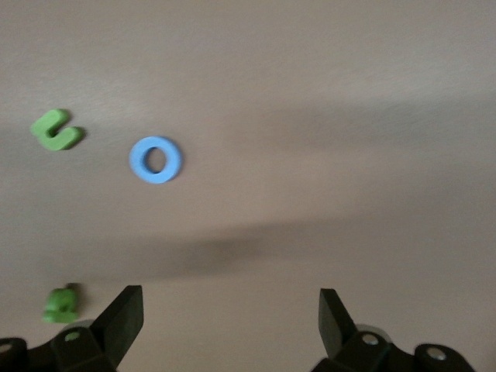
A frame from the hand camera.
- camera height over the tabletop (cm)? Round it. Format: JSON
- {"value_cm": 21}
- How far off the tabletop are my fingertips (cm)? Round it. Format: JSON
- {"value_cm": 7}
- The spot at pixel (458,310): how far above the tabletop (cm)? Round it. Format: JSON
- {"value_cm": 0}
